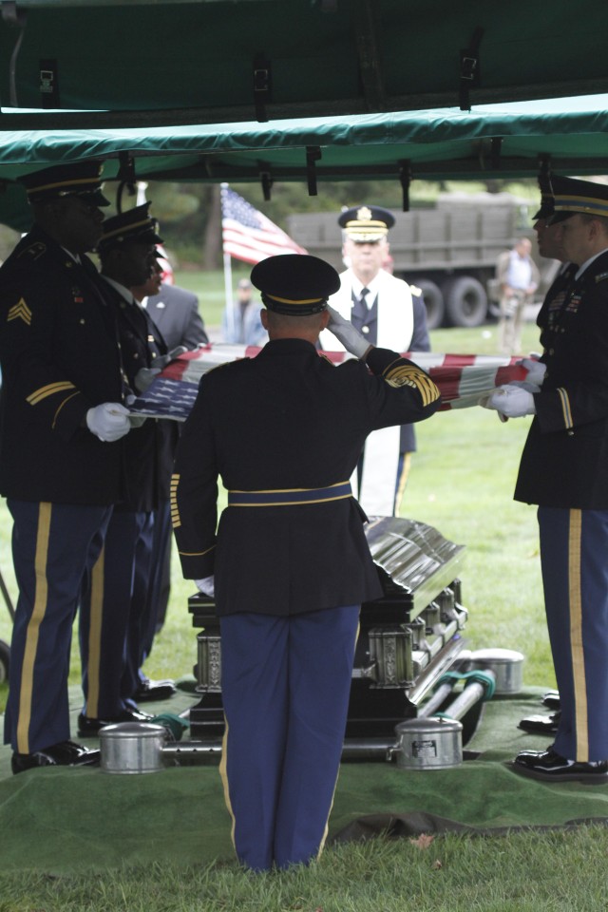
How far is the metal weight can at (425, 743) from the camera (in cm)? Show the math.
Endpoints: (395, 744), (462, 744)
Physical size: about 21.5 cm
Apparent size = 462 - 395 = 67 px
Focal length: about 2710 px
Depth = focal length * physical size / apparent size = 2710 * 21.5 / 67 = 869.6 cm
